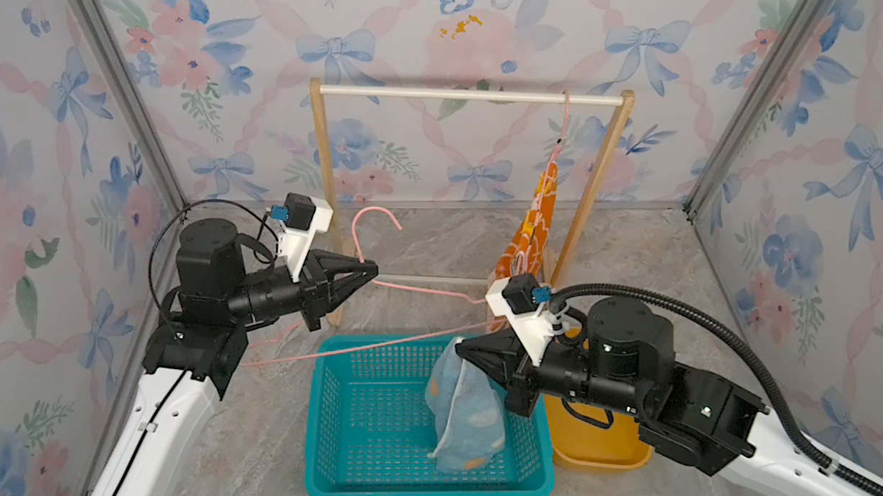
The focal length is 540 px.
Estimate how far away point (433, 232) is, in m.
1.190
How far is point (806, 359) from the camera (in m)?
0.932
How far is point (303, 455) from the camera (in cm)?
78.0
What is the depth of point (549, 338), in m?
0.590
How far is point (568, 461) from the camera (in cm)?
81.2
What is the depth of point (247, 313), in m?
0.593
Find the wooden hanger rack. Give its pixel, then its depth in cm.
(322, 118), 78.0 cm
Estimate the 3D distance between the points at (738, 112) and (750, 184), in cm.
14.6
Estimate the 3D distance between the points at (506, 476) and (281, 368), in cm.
43.0
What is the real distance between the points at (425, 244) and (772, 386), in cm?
79.5
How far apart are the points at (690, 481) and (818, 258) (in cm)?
42.9
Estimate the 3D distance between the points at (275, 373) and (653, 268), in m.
0.792
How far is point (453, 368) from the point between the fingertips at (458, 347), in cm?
3.8
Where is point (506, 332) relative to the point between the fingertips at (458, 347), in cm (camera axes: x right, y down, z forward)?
5.0, -2.2, -3.8
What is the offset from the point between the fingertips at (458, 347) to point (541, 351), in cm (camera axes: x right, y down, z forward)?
8.0, -0.7, -6.9
